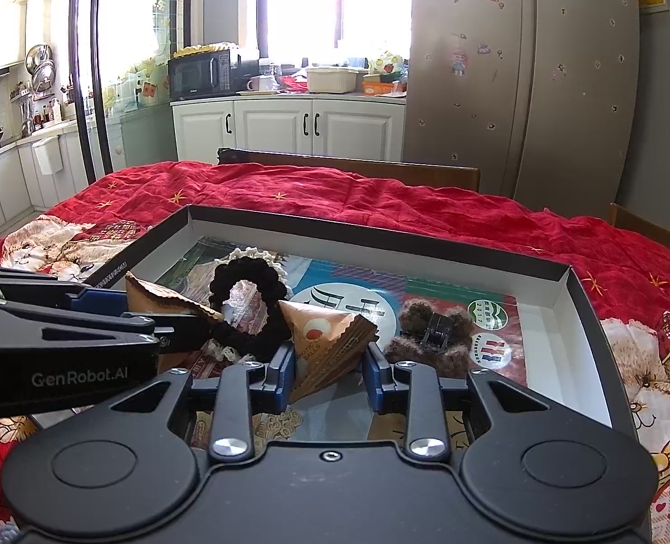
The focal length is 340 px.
1. Range to the spot at pixel (420, 91)? Reply in plain English.
Somewhere near 1030 millimeters.
2. For my depth test, please say which of the spot at pixel (498, 105) and the spot at pixel (201, 262) is the farther object. Reply in plain English.
The spot at pixel (498, 105) is more distant.
3. Is the spot at pixel (358, 165) further back in the scene than the spot at pixel (272, 225)?
Yes
4. Please tell me the depth of the spot at pixel (531, 222) as seen from the camera. Reply in plain English.
The camera is 345 millimeters from the spot at pixel (531, 222).
5. How far is the spot at pixel (110, 48) from me, looking through this camera? Reply in plain English.
Estimated at 1220 millimeters.
